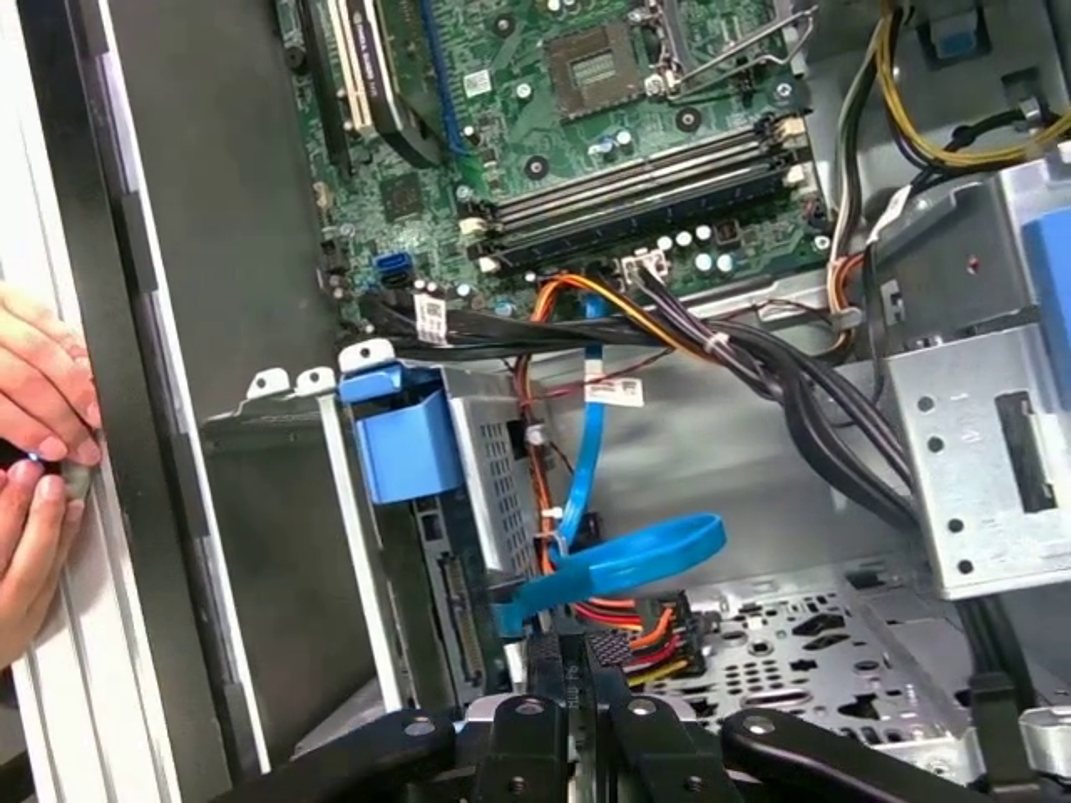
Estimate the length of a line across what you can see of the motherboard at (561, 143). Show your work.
True size ≈ 24.8 cm
Endpoints: (311, 167), (803, 121)
Size in pixels = √((803 − 311)² + (167 − 121)²) = 494 px
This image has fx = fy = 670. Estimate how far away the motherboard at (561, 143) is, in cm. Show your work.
Depth = focal length × true size ÷ size in pixels = 670 × 24.8 ÷ 494 = 33.6 cm
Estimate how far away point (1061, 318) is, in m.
0.147
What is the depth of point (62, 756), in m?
0.425
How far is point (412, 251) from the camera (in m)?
0.346
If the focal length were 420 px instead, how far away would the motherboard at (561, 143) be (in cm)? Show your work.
Depth = focal length × true size ÷ size in pixels = 420 × 24.8 ÷ 494 = 21.1 cm
